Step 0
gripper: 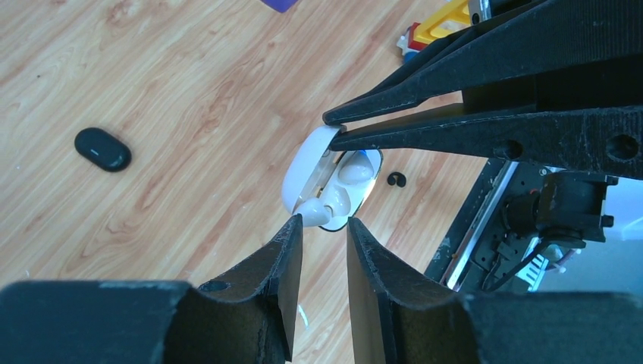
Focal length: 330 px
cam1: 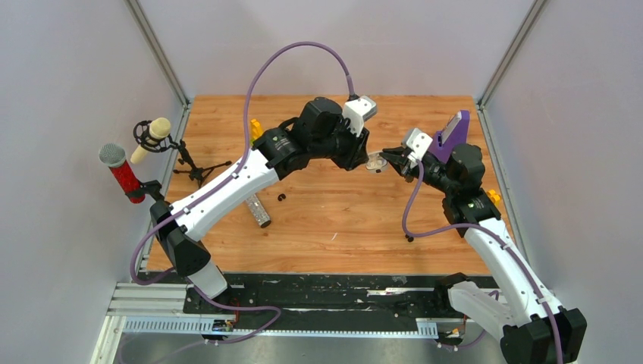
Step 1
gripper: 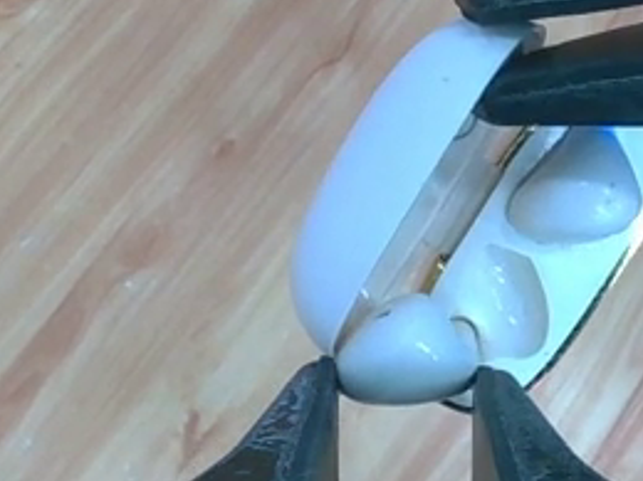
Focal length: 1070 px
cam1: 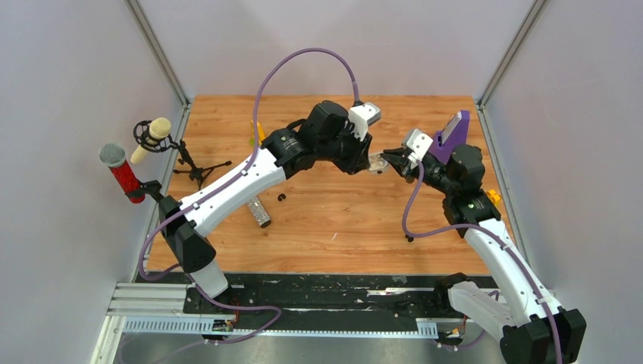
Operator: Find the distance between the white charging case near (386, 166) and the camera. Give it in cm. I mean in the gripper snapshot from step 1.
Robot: 14.3 cm.
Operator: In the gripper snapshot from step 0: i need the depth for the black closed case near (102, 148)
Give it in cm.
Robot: 38.7 cm.
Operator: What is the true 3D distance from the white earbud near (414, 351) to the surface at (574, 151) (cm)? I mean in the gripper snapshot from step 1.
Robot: 3.6 cm.
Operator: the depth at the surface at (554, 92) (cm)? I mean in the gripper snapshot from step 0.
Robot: 11.5 cm.
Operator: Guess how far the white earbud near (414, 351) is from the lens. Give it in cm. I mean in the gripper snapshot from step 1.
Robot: 14.7 cm.
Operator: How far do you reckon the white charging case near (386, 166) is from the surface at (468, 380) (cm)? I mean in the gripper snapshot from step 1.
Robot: 3.4 cm.
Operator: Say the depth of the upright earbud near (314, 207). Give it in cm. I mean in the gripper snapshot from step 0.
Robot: 15.8 cm.
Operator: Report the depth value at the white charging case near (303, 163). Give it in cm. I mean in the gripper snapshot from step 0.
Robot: 16.0 cm.
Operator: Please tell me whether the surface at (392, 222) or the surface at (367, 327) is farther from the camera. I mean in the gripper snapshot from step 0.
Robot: The surface at (392, 222).
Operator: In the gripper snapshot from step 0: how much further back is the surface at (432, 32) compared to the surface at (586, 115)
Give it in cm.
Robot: 35.1 cm.
